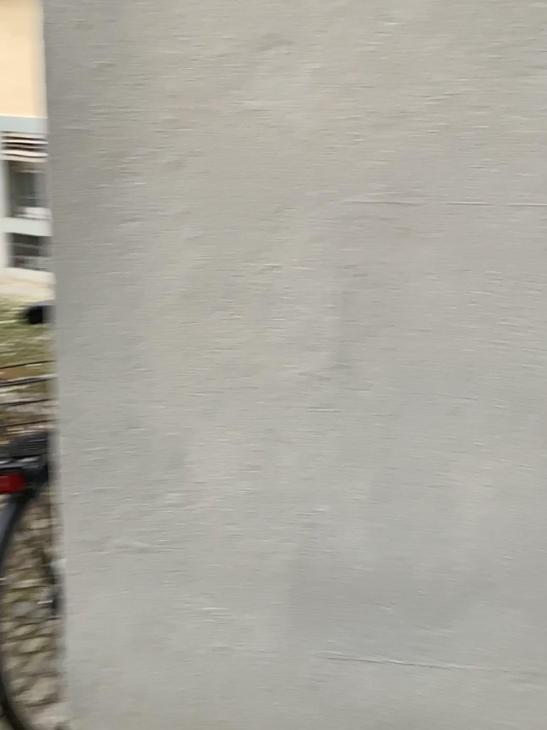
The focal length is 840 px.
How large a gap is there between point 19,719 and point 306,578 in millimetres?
936

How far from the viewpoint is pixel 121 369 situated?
4.76ft

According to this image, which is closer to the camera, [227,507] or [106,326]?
[106,326]

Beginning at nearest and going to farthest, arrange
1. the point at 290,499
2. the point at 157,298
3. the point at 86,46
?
the point at 86,46, the point at 157,298, the point at 290,499

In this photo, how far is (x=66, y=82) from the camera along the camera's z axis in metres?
1.31

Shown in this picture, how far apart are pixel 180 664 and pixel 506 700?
1.99ft

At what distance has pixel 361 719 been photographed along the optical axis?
165 centimetres

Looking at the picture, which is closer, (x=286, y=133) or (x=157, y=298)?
(x=286, y=133)

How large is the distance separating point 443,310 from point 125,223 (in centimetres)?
54

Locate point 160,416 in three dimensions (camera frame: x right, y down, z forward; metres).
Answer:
(-0.20, 0.09, 1.48)

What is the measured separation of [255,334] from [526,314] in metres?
0.44

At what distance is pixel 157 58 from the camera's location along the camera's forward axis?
50.1 inches

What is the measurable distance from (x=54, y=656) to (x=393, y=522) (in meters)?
1.33

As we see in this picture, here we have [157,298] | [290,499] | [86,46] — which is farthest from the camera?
[290,499]

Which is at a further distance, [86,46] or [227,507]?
[227,507]

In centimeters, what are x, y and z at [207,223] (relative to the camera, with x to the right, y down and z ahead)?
(-11, -23, 136)

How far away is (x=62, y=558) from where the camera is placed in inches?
67.0

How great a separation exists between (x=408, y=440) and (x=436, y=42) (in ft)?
2.11

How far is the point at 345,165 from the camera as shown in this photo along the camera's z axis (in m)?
1.30

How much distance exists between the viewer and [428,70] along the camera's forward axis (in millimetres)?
1246

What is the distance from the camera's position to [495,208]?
131 cm

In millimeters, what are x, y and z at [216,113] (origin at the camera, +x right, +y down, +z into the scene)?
(-90, -395, 1295)

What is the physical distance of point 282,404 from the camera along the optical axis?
1.45 meters
